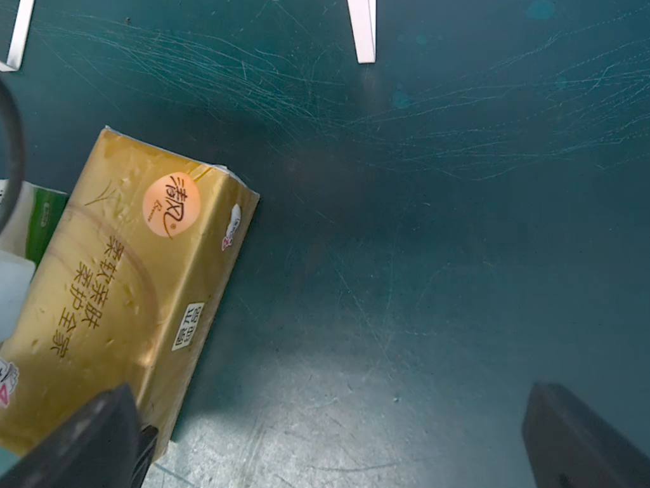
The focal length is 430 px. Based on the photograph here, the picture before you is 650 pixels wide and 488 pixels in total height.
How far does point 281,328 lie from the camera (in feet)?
0.94

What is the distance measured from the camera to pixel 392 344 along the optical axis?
276mm

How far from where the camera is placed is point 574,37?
284 mm

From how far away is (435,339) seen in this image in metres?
0.27

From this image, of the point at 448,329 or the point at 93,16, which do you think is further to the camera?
the point at 93,16

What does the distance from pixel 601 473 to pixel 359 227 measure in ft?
0.70

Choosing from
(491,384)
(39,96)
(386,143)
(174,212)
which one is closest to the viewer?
(174,212)

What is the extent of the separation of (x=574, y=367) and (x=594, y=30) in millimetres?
211

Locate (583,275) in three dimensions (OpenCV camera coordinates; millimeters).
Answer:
(159, 16, 268)

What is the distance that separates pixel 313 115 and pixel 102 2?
0.20 metres

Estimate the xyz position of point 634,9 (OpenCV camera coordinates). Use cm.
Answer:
(21.8, -15.3, 28.1)

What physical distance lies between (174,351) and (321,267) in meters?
0.10

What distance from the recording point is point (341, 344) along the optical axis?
0.28m

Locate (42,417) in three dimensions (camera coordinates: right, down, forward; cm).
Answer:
(-14.2, 7.9, 22.7)

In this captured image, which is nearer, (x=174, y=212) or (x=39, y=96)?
(x=174, y=212)

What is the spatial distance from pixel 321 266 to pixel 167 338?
104 millimetres

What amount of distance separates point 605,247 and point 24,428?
33.9 centimetres

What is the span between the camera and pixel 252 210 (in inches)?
11.13

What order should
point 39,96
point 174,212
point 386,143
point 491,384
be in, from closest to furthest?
point 174,212 → point 491,384 → point 386,143 → point 39,96

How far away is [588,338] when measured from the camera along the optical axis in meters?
0.27

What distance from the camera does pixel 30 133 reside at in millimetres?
320

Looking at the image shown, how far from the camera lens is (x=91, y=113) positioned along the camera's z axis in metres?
0.32

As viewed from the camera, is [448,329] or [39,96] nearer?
[448,329]
